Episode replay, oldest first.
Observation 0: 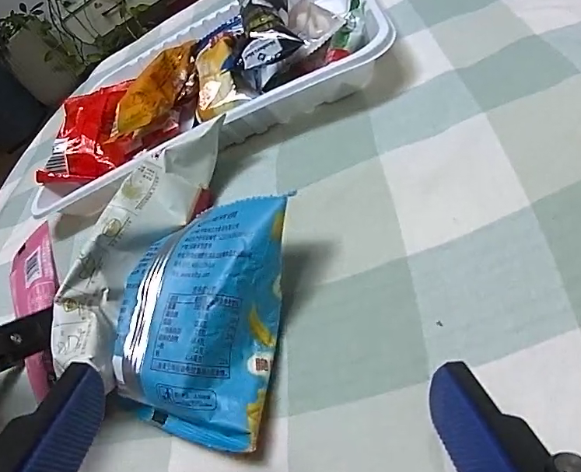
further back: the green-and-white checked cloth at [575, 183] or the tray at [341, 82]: tray
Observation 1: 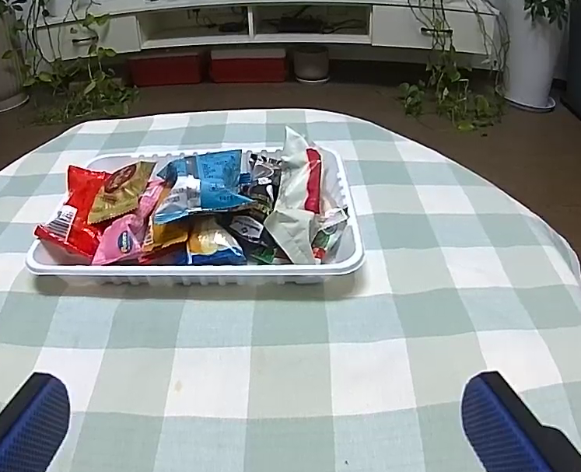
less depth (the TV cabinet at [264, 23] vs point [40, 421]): point [40, 421]
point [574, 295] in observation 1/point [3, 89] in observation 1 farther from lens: point [3, 89] in observation 1
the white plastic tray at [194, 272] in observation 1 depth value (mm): 345
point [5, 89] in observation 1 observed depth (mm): 2006
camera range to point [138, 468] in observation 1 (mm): 238
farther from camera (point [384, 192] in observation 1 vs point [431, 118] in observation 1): point [431, 118] in observation 1
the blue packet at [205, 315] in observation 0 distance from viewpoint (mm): 160
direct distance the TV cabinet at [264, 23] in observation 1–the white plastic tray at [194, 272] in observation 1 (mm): 1954
